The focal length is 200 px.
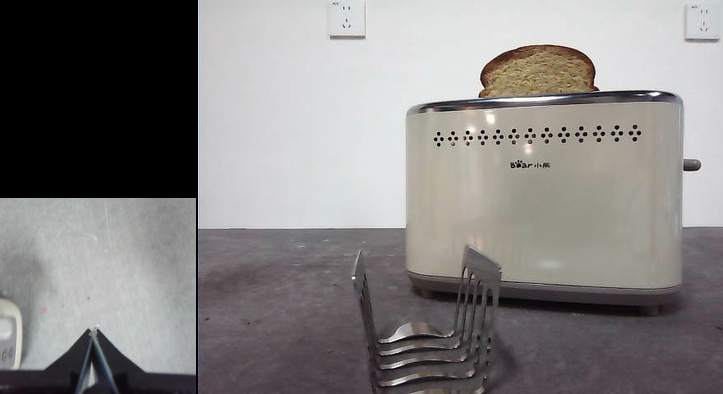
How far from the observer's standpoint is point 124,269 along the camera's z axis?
0.388 m

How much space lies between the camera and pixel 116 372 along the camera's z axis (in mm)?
78

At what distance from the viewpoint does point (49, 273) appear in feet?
1.298

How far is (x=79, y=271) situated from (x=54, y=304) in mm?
81

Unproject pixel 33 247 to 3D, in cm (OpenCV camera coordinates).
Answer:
(-12.9, -9.9, 40.3)

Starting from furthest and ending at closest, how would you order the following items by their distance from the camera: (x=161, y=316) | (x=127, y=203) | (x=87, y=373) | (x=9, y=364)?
(x=127, y=203) > (x=161, y=316) > (x=9, y=364) > (x=87, y=373)

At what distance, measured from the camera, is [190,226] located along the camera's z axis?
0.390m

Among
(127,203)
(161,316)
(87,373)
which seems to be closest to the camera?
(87,373)

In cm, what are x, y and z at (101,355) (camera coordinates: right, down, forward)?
(0.2, 2.8, 9.4)

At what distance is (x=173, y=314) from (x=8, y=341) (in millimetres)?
288

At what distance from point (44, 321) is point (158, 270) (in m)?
0.240

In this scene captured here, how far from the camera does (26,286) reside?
395 millimetres

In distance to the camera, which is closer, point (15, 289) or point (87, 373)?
point (87, 373)

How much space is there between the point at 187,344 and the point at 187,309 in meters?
0.064

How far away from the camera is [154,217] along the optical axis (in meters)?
0.396

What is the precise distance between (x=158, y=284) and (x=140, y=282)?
3.3 cm

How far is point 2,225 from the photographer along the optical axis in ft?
1.350

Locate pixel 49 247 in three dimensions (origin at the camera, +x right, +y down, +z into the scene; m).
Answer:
(-0.097, -0.099, 0.401)

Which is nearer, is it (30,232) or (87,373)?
(87,373)

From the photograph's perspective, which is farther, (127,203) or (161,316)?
(127,203)

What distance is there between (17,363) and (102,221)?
308 millimetres

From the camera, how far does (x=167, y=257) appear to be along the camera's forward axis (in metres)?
0.386

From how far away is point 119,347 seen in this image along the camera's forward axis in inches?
14.70
